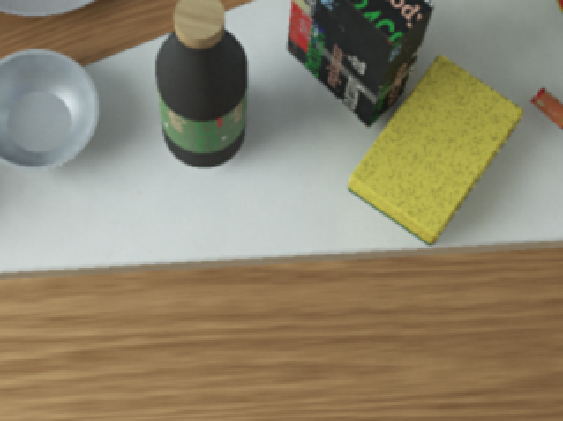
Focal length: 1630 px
[request] What's the depth to the bottle located at (202, 85)?
1) 1019 millimeters
2) 1927 millimeters
[reply] 1
[request] For this image, determine the depth of pixel (509, 259).
1) 1844 millimeters
2) 3936 millimeters
[reply] 1
[request] At what distance from the camera does pixel (172, 118) appear?
1) 1793 millimeters
2) 1083 millimeters
[reply] 2
[request] Quick sanity check: pixel (325, 36) more than 2000 millimeters out from the camera?
1) Yes
2) No
[reply] 2
